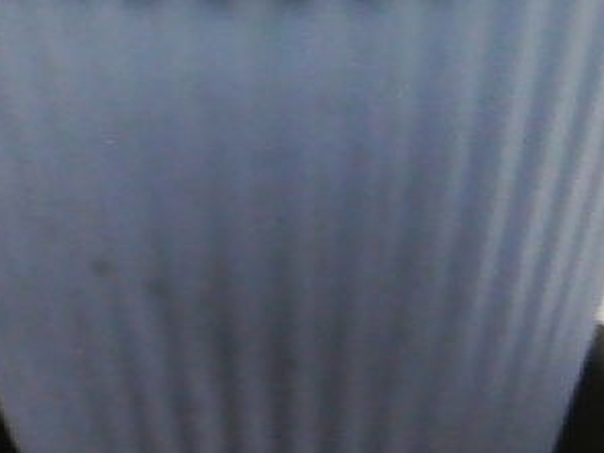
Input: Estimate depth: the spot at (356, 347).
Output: Estimated at 6.9cm.
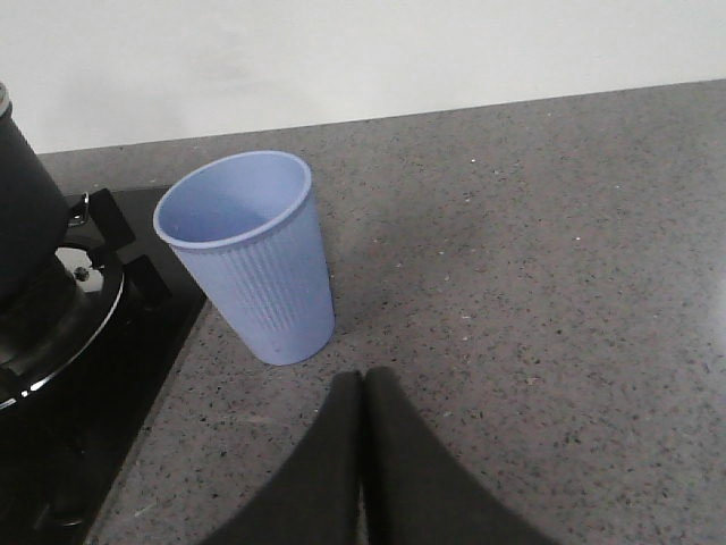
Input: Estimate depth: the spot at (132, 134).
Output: Estimated at 60.3cm.
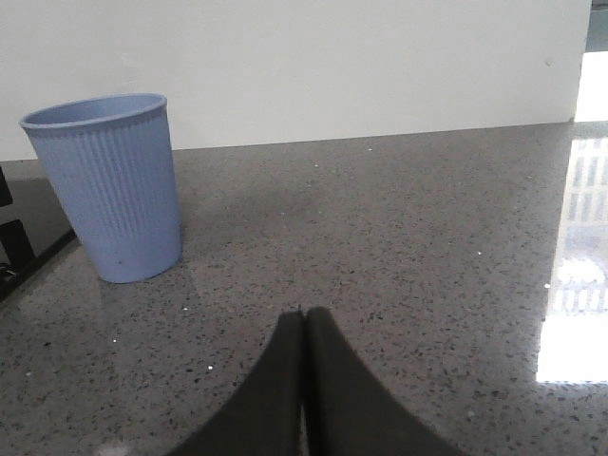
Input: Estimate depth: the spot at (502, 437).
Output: Estimated at 17.6cm.
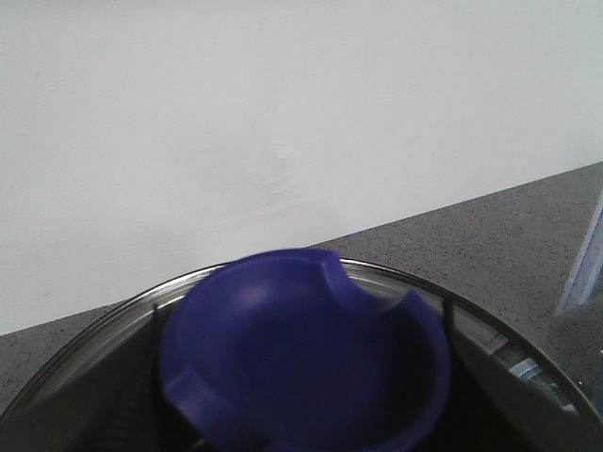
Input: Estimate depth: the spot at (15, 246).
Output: Estimated at 33.0cm.
